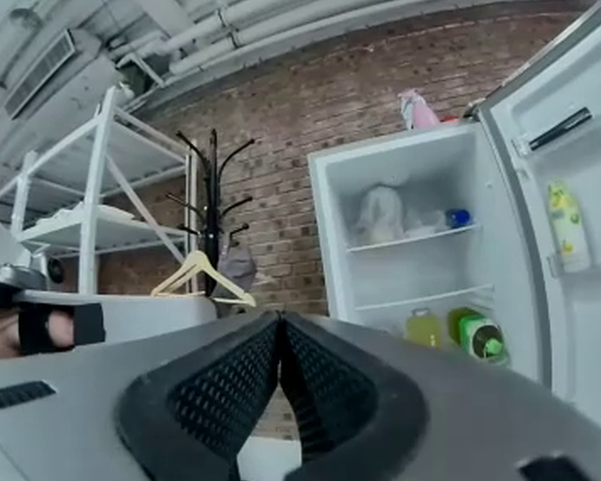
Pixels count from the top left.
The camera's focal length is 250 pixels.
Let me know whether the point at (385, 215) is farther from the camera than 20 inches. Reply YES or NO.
YES
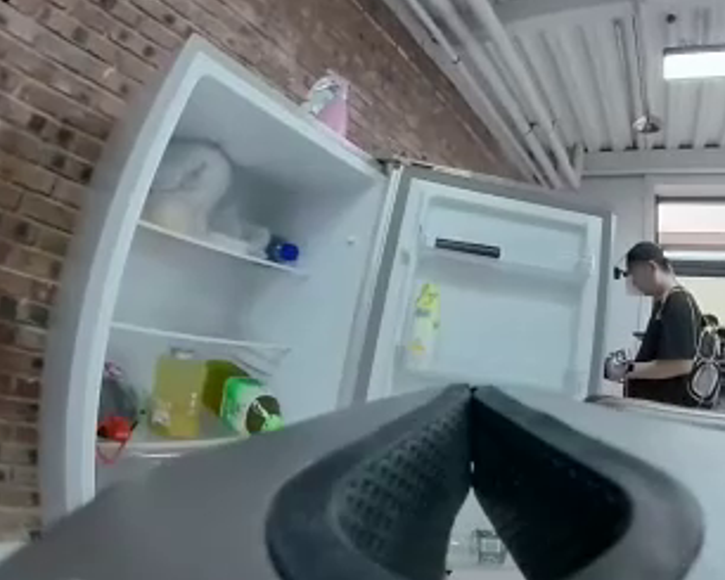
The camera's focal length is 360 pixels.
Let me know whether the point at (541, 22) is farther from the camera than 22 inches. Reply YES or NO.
YES
